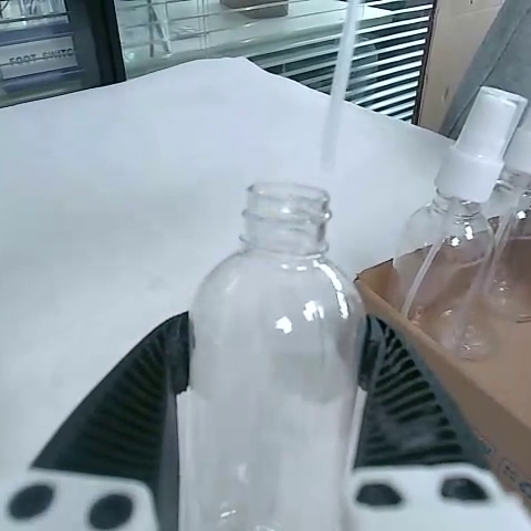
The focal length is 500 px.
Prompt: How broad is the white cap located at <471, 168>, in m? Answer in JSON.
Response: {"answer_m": 0.02}

